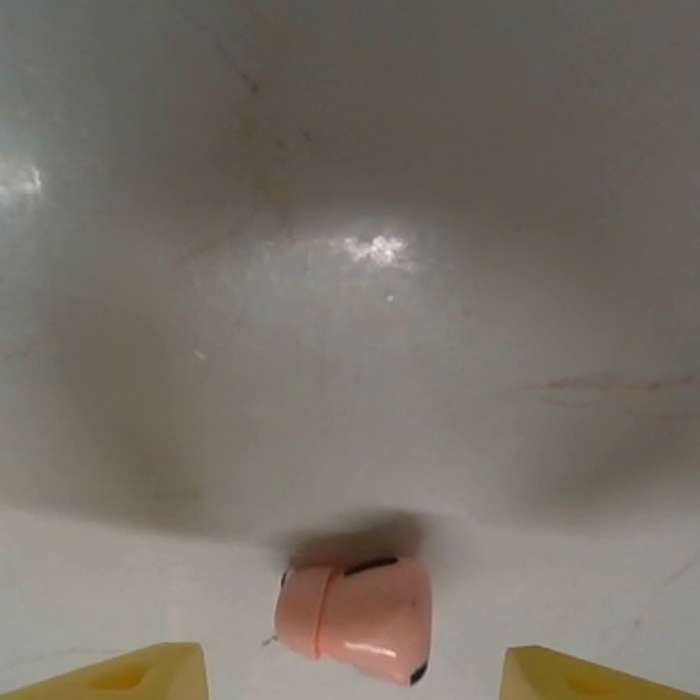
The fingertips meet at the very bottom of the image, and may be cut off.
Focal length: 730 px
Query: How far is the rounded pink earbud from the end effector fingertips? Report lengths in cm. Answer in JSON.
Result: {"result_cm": 0.8}
